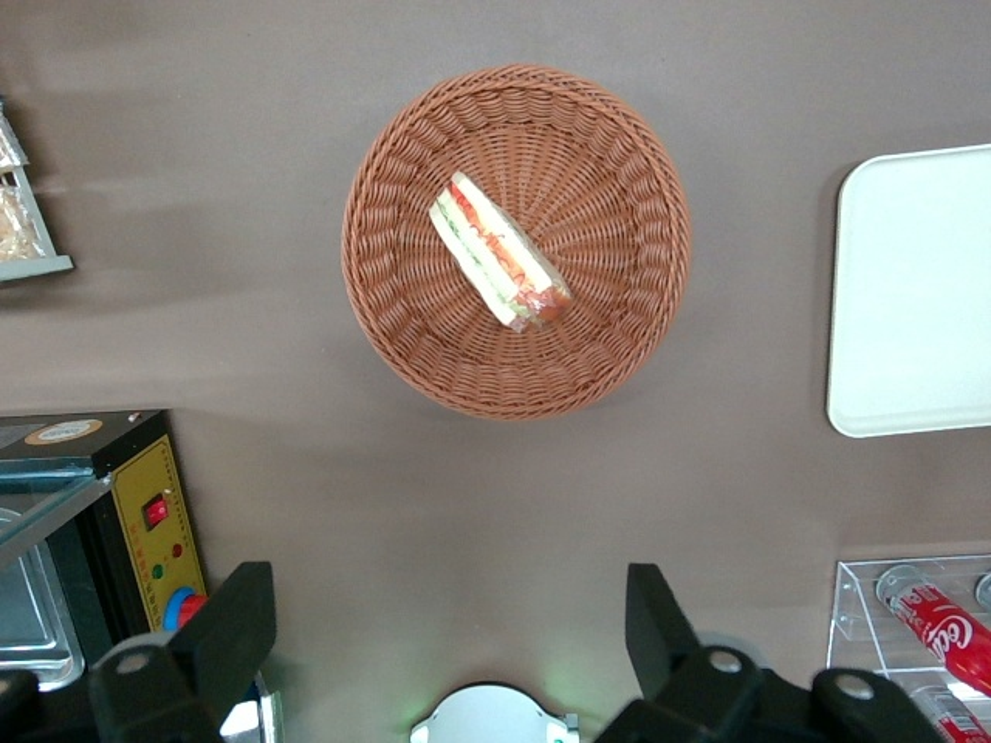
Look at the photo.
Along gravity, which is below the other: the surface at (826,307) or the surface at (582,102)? The surface at (826,307)
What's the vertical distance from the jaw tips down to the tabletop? ~427 mm
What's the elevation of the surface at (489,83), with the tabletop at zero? ~58 mm
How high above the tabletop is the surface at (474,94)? ~49 mm
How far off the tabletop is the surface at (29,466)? ~123 mm
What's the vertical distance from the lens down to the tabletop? ~567 mm
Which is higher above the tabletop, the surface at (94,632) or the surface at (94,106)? The surface at (94,632)
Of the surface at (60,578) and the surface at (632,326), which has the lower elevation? The surface at (632,326)
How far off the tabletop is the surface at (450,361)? ~23 mm
